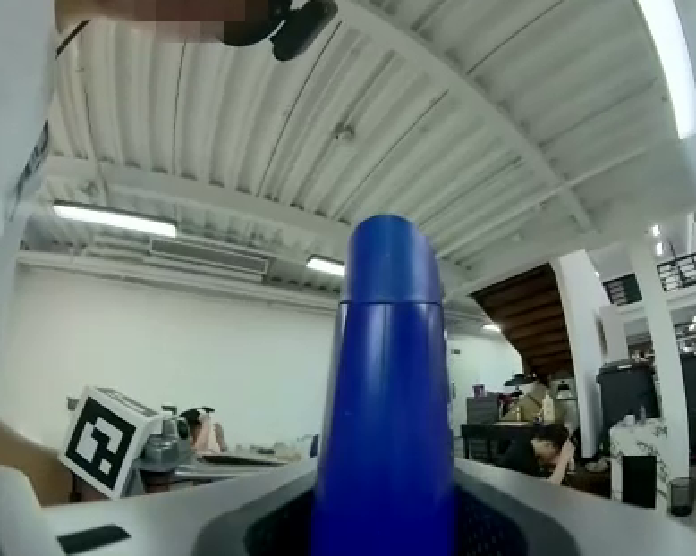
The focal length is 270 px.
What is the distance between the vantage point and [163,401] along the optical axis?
2667 millimetres

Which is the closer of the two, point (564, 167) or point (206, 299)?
point (564, 167)

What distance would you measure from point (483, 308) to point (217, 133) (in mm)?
4041

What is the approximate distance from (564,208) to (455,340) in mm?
3590

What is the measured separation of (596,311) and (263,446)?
4.931m

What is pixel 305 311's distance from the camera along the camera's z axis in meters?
3.911

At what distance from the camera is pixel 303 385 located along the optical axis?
3.493m

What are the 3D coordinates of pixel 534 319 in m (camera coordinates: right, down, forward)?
(2.823, 0.559, 3.489)

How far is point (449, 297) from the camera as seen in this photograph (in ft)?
12.394

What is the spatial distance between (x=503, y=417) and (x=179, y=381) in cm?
381.8

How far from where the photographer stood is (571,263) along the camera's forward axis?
9.330 ft

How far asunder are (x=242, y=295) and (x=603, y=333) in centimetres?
509.5

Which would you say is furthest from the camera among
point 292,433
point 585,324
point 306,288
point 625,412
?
point 306,288

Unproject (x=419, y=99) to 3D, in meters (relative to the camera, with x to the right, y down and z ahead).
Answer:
(0.400, -1.117, 1.517)

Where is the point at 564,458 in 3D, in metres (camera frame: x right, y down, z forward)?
(1.340, 1.108, 1.121)

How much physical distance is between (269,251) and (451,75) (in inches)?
91.85

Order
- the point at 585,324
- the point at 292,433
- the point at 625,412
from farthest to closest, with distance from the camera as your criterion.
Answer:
1. the point at 292,433
2. the point at 585,324
3. the point at 625,412

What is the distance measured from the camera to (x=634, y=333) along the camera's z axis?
5.158 m

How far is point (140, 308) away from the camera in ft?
9.592

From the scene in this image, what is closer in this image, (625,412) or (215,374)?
(625,412)

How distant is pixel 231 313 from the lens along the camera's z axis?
134.95 inches

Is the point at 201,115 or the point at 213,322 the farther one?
the point at 213,322

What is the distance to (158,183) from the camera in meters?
1.994
